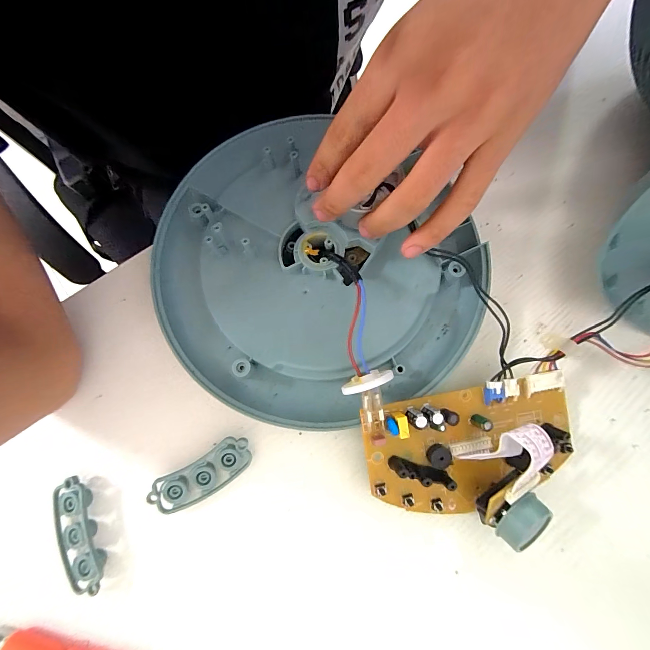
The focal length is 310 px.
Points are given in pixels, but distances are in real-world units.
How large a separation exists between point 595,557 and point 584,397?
0.335ft

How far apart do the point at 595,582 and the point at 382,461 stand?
0.518ft

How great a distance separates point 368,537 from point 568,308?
228 mm

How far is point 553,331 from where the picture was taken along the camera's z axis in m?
0.242

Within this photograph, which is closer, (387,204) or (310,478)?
(387,204)

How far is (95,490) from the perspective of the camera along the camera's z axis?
0.218m

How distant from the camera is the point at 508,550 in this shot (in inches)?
8.21

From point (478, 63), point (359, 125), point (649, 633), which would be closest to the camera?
point (478, 63)

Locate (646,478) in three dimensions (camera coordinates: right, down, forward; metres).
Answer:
(0.217, 0.104, 0.213)

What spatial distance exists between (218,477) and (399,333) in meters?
0.160

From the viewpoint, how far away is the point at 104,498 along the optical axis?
218 mm

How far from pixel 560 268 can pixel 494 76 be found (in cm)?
17.5

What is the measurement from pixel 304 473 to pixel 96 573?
142 millimetres

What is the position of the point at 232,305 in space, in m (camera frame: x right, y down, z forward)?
(-0.067, -0.014, 0.226)

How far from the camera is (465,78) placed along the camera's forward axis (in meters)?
0.130

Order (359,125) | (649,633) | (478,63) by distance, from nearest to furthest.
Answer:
(478,63) → (359,125) → (649,633)

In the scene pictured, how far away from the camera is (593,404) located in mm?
230

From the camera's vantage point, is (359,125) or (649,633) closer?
(359,125)

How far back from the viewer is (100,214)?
0.559 meters

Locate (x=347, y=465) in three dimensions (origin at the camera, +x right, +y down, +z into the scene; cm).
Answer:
(1.6, 10.1, 22.5)

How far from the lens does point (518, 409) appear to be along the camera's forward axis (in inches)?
8.50

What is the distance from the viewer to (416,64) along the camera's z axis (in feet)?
0.426

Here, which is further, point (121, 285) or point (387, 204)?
point (121, 285)
